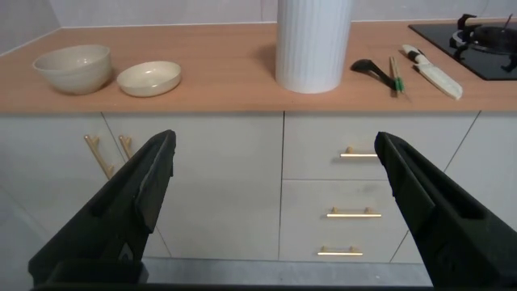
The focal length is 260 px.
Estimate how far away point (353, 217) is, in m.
0.677
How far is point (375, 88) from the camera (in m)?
0.499
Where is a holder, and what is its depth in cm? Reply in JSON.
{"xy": [313, 44], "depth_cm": 42.9}
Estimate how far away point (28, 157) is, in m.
0.590
